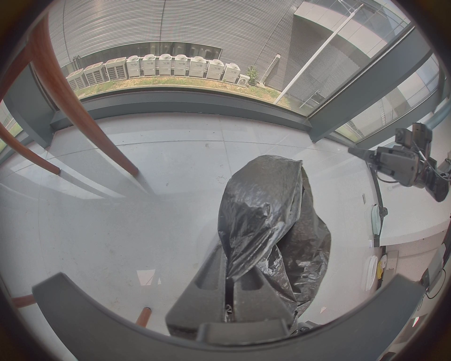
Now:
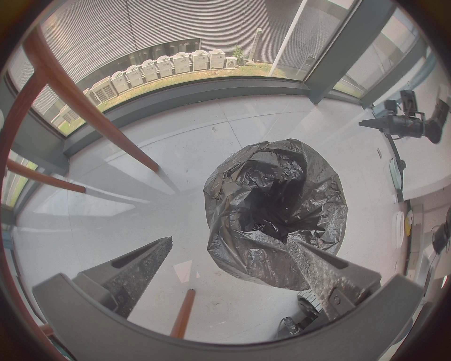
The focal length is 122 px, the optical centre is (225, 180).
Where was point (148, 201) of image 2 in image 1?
[120, 205]
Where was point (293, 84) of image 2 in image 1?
[297, 118]
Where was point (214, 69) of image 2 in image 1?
[225, 81]
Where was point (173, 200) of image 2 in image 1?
[146, 211]
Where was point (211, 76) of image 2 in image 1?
[220, 88]
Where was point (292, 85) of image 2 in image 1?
[295, 119]
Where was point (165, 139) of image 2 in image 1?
[155, 142]
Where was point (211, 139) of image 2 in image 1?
[201, 155]
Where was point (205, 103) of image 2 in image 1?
[206, 115]
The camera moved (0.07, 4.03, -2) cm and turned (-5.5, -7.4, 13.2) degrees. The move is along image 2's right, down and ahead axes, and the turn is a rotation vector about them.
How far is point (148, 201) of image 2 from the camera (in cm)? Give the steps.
In image 1: (120, 205)
Lens distortion: too large to triangulate
Depth ≈ 35.0 cm
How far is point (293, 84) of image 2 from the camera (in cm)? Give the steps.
In image 1: (297, 118)
Lens distortion: too large to triangulate
Depth ≈ 57.0 cm
